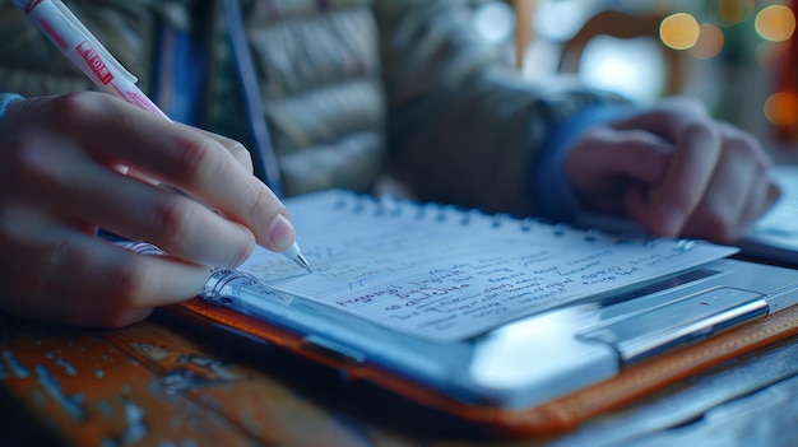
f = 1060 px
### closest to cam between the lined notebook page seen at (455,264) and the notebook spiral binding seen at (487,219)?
the lined notebook page

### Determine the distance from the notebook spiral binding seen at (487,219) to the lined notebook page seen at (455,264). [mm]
approximately 72 mm

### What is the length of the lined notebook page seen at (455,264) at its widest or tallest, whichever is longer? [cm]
approximately 18.6 cm

